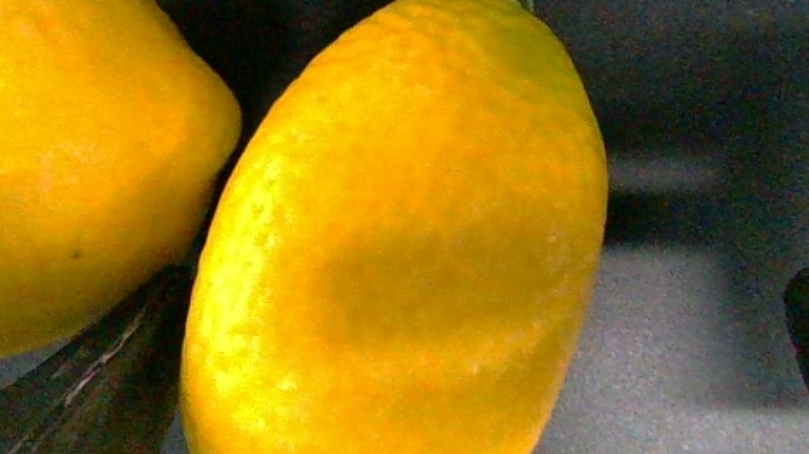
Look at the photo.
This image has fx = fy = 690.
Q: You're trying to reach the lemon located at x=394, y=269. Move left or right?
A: left
